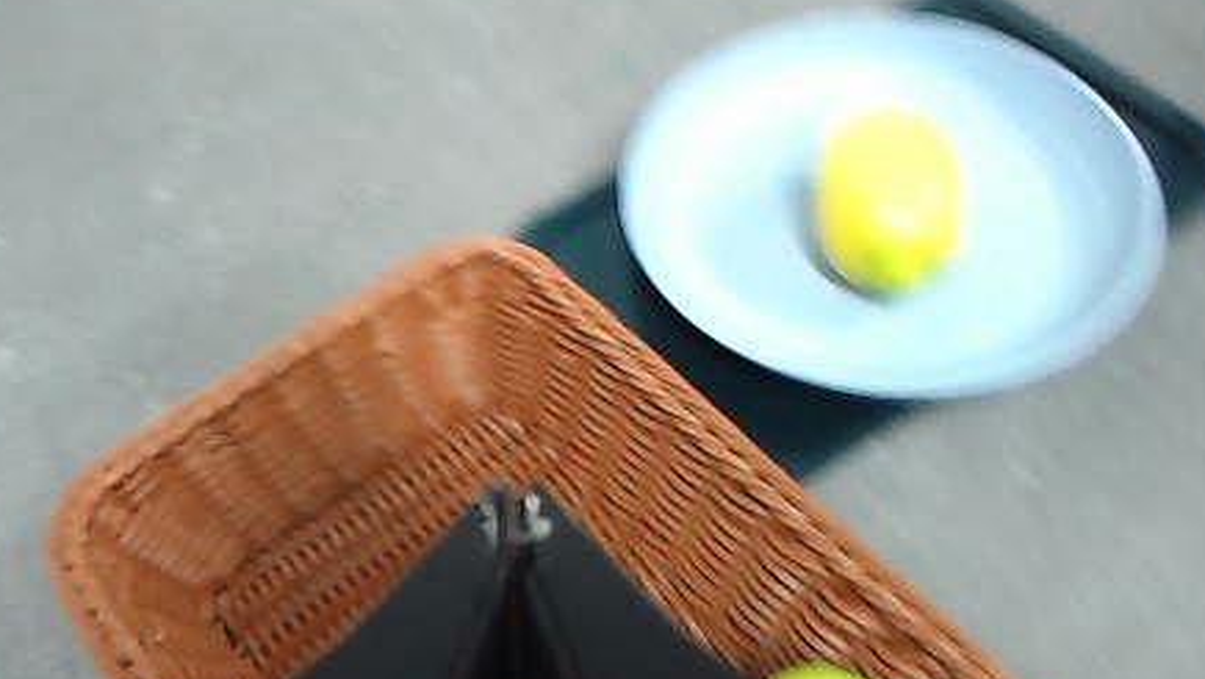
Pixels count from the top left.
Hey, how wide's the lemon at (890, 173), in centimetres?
Around 5 centimetres.
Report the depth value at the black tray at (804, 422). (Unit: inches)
Around 18 inches.
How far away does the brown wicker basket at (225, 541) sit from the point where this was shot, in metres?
Around 0.45 metres.
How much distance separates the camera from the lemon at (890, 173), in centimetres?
Around 47 centimetres.
